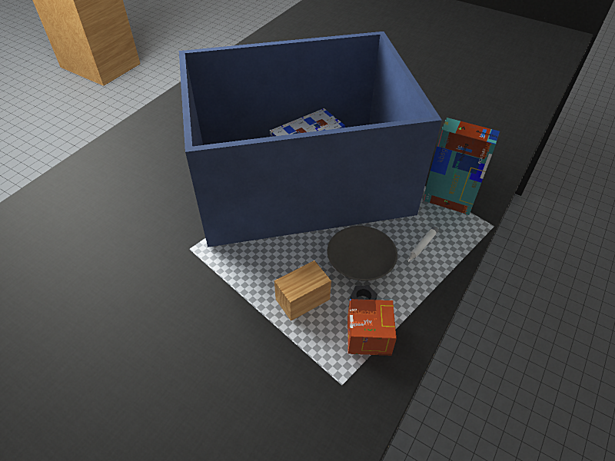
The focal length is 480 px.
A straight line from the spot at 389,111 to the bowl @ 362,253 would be 30.4 cm long.
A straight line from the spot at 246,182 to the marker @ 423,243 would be 33.3 cm long.
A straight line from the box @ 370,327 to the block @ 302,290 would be 11.9 cm long.
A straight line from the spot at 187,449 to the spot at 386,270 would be 40.9 cm long.
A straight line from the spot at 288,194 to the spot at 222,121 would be 30.6 cm long.
